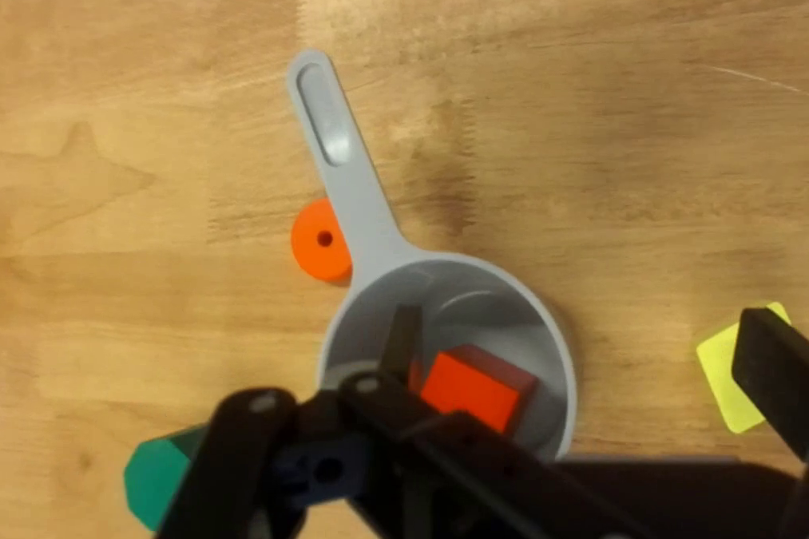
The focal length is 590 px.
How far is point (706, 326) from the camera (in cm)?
21.3
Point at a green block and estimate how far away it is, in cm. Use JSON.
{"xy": [162, 457], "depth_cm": 23.9}
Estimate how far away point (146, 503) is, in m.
0.241
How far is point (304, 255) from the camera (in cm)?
25.5
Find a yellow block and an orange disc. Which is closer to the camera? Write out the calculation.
Yellow block: at (715, 350), depth ~ 20.4 cm
Orange disc: at (318, 241), depth ~ 25.4 cm
Depths: 20.4 < 25.4
Closer to the camera: yellow block
